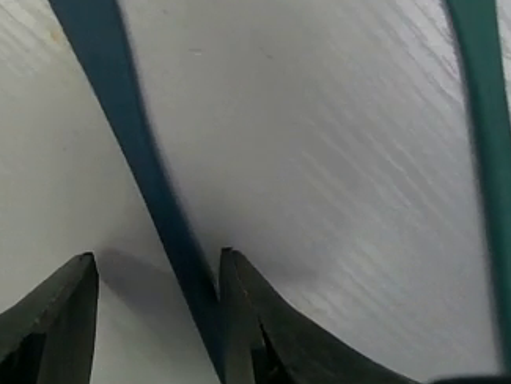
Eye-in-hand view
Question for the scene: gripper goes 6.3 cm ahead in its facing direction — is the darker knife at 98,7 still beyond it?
No

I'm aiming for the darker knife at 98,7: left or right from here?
Left

